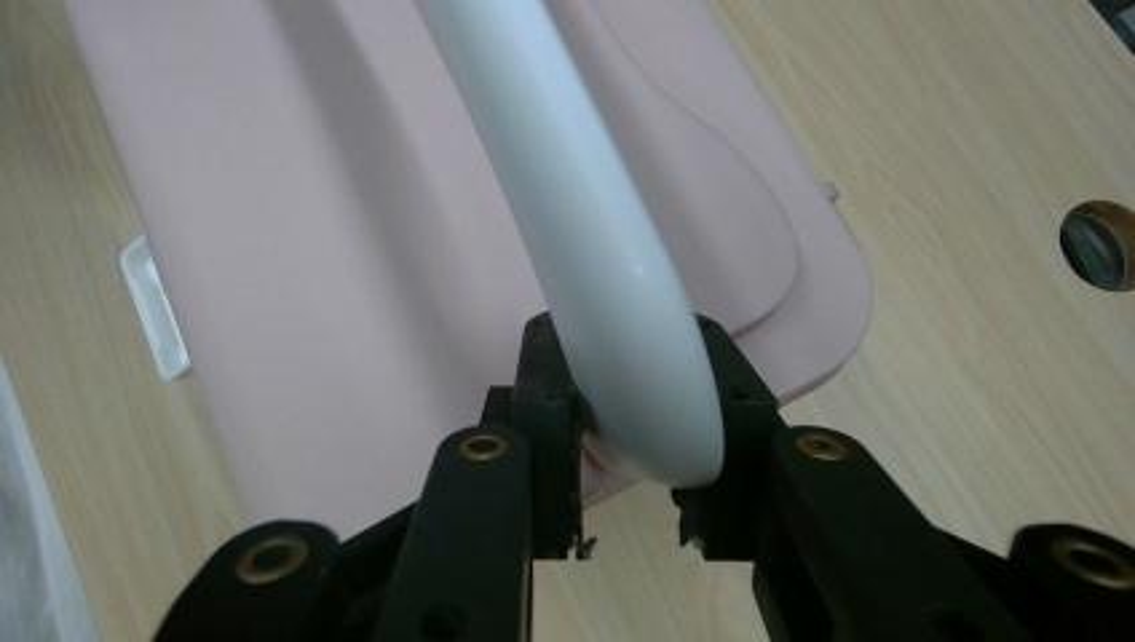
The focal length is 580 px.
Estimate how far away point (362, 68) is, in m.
0.125
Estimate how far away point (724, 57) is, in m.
0.170
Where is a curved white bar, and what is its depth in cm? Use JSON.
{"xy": [592, 242], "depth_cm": 6.7}
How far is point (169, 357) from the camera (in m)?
0.176
